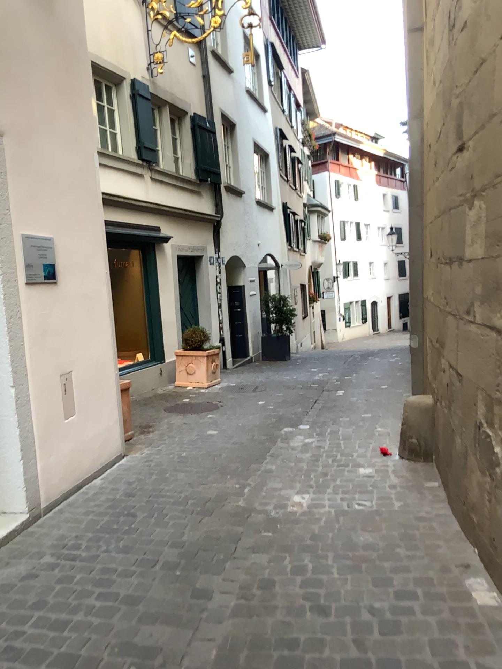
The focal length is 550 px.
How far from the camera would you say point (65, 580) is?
2600 millimetres

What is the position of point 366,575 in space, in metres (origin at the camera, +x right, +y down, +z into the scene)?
(0.53, 1.13, 2.52)

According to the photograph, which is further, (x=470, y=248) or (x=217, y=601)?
(x=470, y=248)

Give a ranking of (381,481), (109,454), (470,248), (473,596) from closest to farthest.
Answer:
(473,596)
(470,248)
(381,481)
(109,454)

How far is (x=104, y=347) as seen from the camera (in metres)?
4.37

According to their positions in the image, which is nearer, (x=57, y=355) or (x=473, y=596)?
(x=473, y=596)

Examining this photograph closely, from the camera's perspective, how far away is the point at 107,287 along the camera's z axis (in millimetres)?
4430

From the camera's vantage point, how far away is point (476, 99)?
249 cm

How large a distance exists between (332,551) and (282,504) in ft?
2.34

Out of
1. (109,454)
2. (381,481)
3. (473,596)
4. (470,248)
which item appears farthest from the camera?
(109,454)

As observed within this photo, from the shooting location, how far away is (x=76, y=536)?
121 inches

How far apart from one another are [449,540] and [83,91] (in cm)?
384

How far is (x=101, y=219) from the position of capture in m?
4.32

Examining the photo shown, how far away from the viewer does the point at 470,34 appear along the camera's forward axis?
255cm

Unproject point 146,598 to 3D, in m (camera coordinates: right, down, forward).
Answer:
(-0.46, 1.19, 2.44)

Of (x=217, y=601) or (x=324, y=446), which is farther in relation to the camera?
(x=324, y=446)

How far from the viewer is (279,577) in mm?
2570

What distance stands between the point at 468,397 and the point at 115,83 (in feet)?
13.0

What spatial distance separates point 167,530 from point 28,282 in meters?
1.68

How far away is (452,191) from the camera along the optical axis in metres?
2.99

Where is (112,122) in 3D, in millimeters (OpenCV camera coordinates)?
(-1185, -1763, 4777)

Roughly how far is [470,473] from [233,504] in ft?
4.86

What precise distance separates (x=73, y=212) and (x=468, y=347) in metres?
2.75
